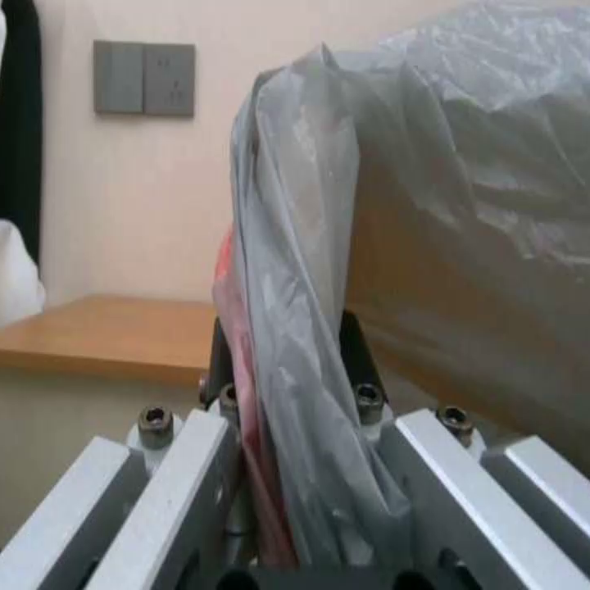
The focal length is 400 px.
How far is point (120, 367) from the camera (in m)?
0.35
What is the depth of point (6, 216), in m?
0.67
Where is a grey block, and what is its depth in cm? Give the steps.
Location: (116, 60)
Opposite edges: (93, 77), (142, 77)
Size in the image = 142 - 93 = 49 px
Actual size: about 8.4 cm
Depth = focal length * actual size / size in the image = 400 * 8.4 / 49 = 68.6 cm
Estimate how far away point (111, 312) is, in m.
0.57
